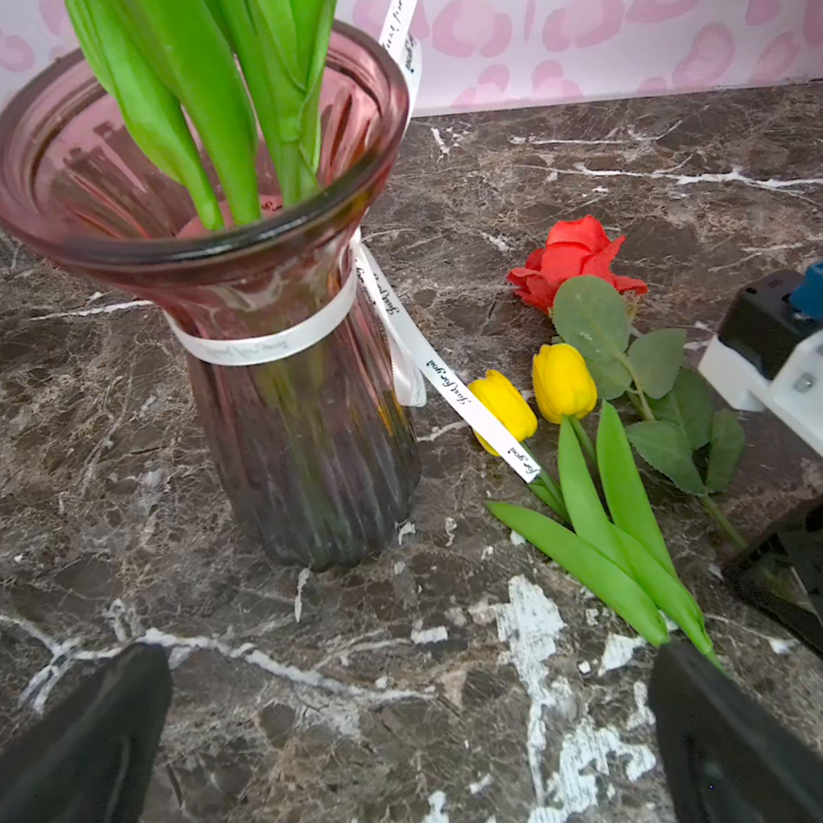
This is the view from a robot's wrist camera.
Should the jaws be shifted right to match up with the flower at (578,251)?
yep
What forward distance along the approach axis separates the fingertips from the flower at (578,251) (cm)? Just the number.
27.7
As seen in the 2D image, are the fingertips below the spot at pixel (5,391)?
yep
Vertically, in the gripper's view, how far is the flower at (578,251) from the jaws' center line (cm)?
up by 0.5
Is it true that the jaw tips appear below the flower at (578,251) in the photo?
yep
